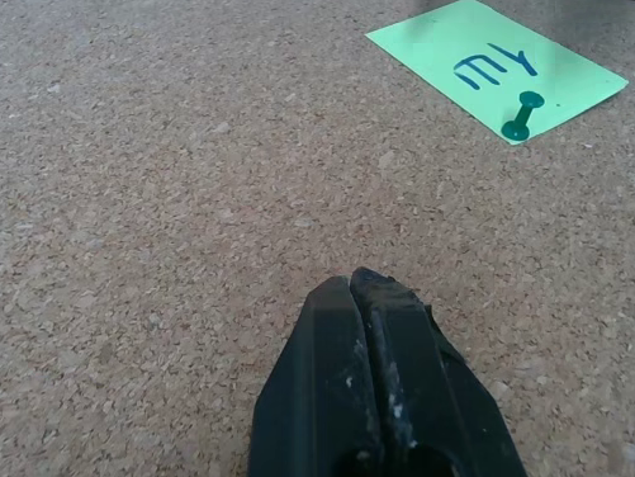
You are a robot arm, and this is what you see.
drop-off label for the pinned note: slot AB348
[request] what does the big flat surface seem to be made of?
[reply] cork or corkboard
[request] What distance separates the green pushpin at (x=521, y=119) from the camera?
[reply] 14.9cm
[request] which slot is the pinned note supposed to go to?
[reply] the pinned note should go to slot AB348.
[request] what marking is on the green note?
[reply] the handwritten letters "my"
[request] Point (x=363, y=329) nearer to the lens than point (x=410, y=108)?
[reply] Yes
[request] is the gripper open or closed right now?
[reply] the gripper is closed.
